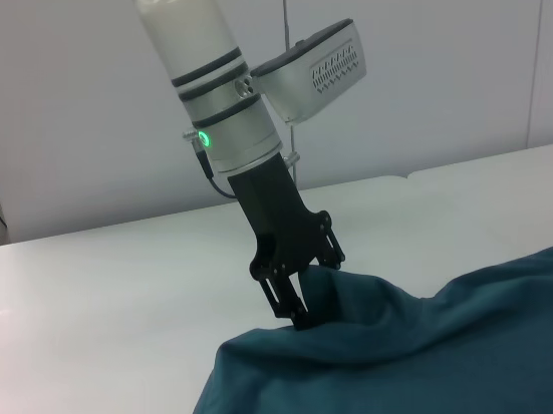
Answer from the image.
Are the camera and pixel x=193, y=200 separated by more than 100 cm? nope
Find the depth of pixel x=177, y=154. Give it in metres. Roughly 0.812 m from the viewpoint.
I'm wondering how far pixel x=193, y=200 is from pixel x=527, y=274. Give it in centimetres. Estimated: 44.1 cm.
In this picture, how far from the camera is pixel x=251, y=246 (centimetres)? Close to 72.6 cm.
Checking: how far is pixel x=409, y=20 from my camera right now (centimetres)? Pixel x=409, y=20 sits about 81.5 cm away.
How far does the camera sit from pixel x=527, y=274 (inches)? It's 24.0 in away.
